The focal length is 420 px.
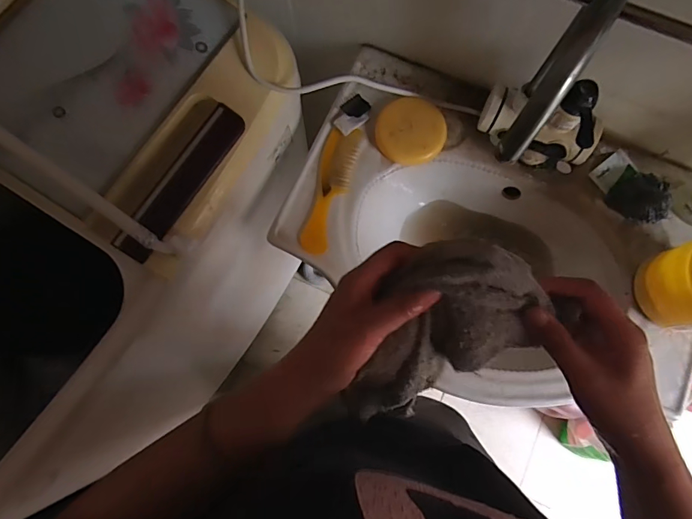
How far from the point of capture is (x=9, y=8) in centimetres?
54.4

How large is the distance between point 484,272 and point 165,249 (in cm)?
38.5

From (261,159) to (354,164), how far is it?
138mm

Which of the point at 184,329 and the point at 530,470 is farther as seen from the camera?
the point at 530,470

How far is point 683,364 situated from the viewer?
1.871 feet

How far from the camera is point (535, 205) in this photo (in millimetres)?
657

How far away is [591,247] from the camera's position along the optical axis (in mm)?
625

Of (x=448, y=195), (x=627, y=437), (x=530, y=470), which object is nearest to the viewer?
(x=627, y=437)

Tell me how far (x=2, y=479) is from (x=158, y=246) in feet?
1.034

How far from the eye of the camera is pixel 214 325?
803mm

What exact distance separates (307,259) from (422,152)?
0.763 ft

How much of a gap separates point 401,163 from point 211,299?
391 mm

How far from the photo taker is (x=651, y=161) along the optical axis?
620 millimetres

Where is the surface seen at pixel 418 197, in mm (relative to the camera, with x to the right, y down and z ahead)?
(119, -102, 694)

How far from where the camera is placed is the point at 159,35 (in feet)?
1.784

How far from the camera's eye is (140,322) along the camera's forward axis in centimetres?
53.0

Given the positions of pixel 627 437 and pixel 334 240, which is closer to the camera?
pixel 627 437

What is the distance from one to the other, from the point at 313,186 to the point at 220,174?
0.449 feet

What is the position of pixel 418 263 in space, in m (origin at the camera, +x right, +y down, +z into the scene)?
(0.050, 0.003, 0.291)

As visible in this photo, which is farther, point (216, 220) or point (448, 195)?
point (448, 195)

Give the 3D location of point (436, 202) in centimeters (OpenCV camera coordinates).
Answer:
(15.1, -9.4, 70.4)

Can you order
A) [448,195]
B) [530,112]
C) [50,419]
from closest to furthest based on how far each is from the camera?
[530,112] < [50,419] < [448,195]

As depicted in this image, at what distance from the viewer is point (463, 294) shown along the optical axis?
0.284 metres
